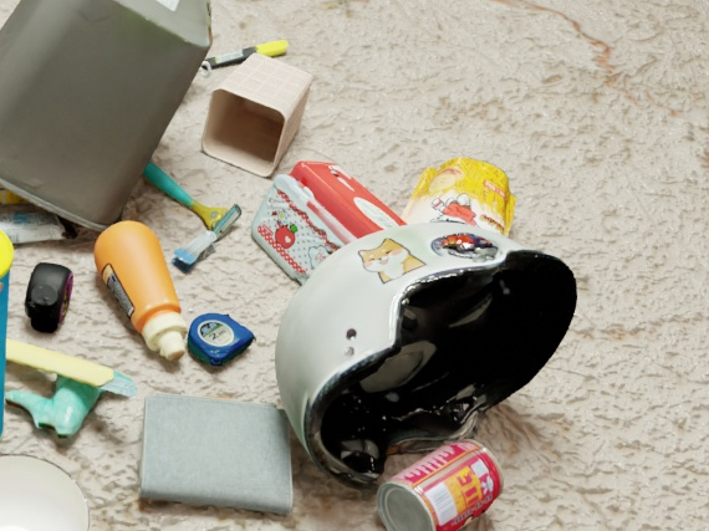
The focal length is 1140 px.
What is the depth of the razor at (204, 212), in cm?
121.3
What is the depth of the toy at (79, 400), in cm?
100.1
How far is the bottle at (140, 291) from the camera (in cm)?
108.3
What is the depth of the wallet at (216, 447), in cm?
98.0
